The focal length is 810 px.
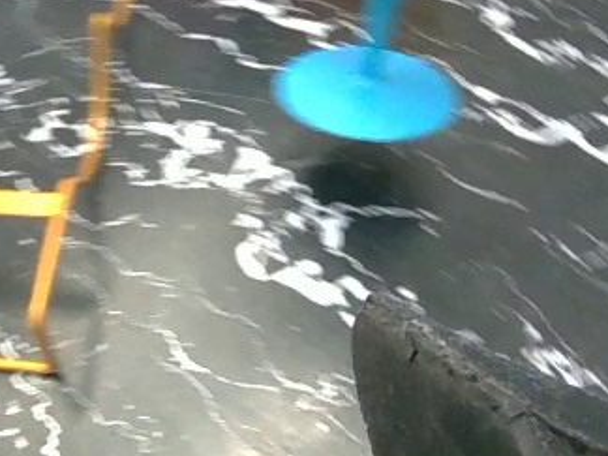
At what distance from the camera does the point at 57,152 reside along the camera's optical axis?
0.401 meters

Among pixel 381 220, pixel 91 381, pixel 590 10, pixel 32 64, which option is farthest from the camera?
pixel 590 10

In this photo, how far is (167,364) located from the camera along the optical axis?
0.344 meters

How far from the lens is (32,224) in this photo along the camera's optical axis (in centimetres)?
37.8

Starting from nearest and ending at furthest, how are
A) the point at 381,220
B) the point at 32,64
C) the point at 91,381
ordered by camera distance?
the point at 91,381
the point at 381,220
the point at 32,64

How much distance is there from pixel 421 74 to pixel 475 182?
62 mm

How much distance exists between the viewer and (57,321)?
13.80 inches

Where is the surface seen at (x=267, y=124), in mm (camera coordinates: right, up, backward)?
(-20, 52, -416)

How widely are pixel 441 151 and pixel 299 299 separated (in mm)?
107

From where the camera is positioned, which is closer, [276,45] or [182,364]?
[182,364]

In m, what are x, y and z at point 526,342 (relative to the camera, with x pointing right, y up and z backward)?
(0.088, -0.047, -0.361)

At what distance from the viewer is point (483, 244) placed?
1.263ft

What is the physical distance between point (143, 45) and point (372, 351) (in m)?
0.339

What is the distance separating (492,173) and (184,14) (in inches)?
7.39

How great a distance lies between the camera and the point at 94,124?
0.410m

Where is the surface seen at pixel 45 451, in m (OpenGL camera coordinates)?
(-0.105, -0.092, -0.319)

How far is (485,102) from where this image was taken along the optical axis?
1.411ft

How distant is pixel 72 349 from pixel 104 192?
84 mm

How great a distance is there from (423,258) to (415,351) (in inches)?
10.15

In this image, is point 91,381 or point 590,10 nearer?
point 91,381

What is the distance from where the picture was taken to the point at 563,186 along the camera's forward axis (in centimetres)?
40.4

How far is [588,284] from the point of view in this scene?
1.240 ft

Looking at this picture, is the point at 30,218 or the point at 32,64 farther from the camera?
the point at 32,64
